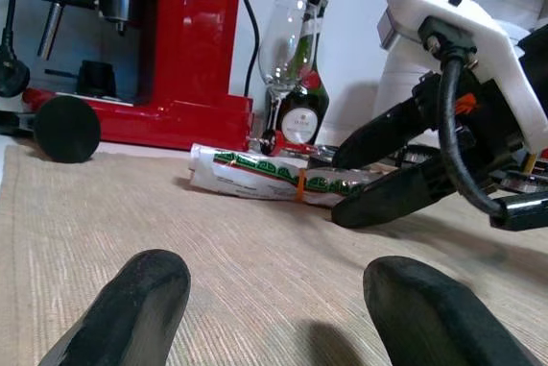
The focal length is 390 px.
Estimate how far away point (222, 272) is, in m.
0.148
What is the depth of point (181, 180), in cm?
28.8
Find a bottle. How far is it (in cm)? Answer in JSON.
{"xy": [303, 108], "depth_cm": 57.8}
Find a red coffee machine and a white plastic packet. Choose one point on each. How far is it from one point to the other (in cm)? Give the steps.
Red coffee machine: at (184, 108), depth ≈ 43.3 cm
White plastic packet: at (248, 175), depth ≈ 25.6 cm
Offset across the image ≈ 12.3 cm
Depth offset = 43.3 − 25.6 = 17.7 cm
Distance = √(offset across the image² + depth offset²) = √(12.3² + 17.7²) = 21.6 cm
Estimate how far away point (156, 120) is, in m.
0.427
